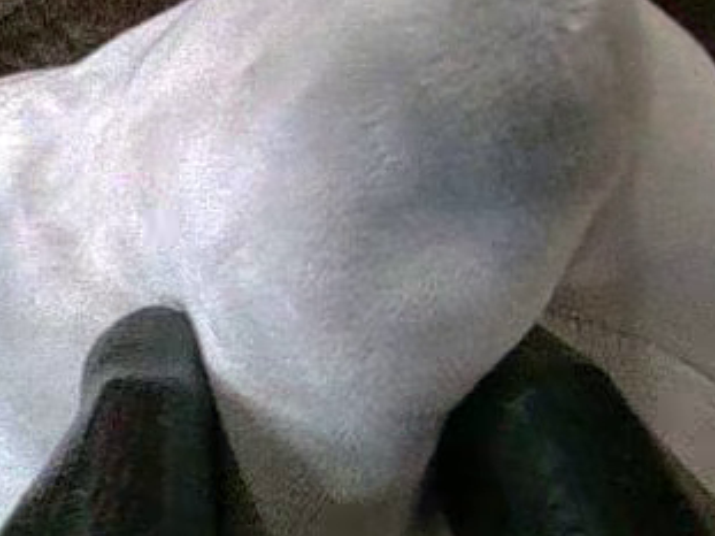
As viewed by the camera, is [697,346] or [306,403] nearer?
[306,403]

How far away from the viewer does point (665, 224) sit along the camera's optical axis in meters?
0.101

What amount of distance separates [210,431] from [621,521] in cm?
3.0

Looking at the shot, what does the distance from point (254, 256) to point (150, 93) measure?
0.132 feet

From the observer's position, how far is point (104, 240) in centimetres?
10.7

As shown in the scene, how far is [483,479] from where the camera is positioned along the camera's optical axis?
0.070 meters

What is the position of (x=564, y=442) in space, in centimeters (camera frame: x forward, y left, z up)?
(6.7, -1.4, -1.2)

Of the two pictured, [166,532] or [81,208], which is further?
[81,208]

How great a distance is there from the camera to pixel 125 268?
100mm

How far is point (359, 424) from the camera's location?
0.073 m

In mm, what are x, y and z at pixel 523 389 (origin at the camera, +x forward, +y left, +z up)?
(69, -12, -9)

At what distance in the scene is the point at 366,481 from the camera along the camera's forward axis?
7.6 centimetres

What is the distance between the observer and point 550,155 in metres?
0.066

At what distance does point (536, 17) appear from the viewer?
0.063 metres

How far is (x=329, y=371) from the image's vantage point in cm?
7.2

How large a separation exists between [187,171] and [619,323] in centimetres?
4.9

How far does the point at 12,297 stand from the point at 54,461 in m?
0.064

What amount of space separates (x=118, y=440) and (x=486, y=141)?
34 millimetres

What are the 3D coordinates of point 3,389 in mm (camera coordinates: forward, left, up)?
(129, 51, -18)

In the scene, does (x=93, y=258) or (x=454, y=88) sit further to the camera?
(x=93, y=258)
